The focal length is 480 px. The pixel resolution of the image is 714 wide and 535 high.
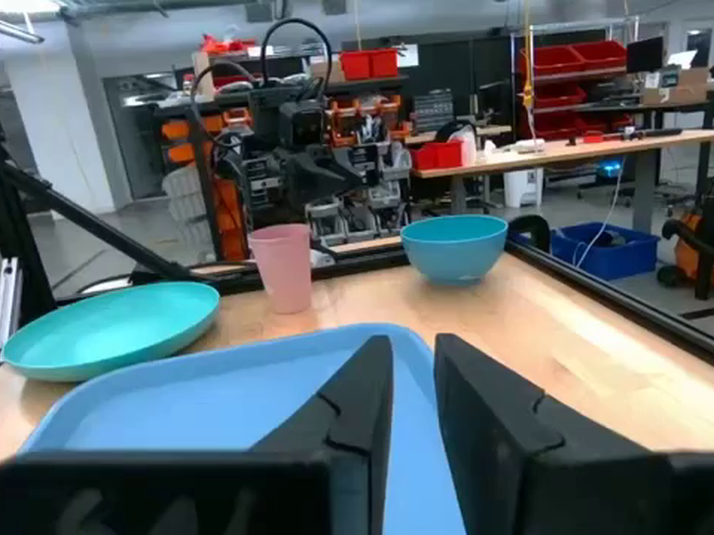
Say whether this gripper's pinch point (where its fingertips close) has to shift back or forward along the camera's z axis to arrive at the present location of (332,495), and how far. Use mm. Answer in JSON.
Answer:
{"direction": "back", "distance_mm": 74}

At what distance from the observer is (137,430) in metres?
0.448

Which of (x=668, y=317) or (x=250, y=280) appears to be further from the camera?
(x=250, y=280)

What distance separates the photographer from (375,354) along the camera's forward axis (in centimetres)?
9.3

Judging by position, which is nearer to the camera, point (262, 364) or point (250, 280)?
point (262, 364)

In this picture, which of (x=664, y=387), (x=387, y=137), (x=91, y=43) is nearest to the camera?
(x=664, y=387)

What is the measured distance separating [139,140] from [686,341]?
545.6 cm

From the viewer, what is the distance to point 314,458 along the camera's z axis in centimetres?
3.5

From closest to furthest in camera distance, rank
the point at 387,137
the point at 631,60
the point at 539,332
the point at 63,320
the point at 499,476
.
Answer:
the point at 499,476 < the point at 539,332 < the point at 63,320 < the point at 387,137 < the point at 631,60

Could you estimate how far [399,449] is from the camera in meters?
0.371

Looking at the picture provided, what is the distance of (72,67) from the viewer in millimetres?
4690

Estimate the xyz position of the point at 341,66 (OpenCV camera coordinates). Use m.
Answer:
(-0.073, -0.948, 2.263)

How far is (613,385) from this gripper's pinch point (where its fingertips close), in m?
0.378

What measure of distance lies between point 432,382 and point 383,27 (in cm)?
464.1

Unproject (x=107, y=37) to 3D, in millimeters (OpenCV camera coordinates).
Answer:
(-2486, -2294, 4804)

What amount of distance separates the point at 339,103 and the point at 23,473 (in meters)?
2.402

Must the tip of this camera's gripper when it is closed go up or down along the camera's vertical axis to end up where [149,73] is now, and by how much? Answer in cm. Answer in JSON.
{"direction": "up", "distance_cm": 200.8}

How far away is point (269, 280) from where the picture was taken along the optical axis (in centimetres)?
66.1

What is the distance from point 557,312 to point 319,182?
313mm

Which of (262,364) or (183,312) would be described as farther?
(183,312)

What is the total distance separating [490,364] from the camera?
87 mm

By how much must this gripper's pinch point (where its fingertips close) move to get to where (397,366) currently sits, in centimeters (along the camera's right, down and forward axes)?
(2.9, 8.0, 37.3)

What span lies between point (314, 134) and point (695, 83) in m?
3.740

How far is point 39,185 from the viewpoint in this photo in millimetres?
651

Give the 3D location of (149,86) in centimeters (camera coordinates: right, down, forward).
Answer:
(-213.3, -185.9, 495.7)

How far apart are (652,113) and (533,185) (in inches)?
37.85

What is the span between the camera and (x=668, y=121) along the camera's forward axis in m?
3.459
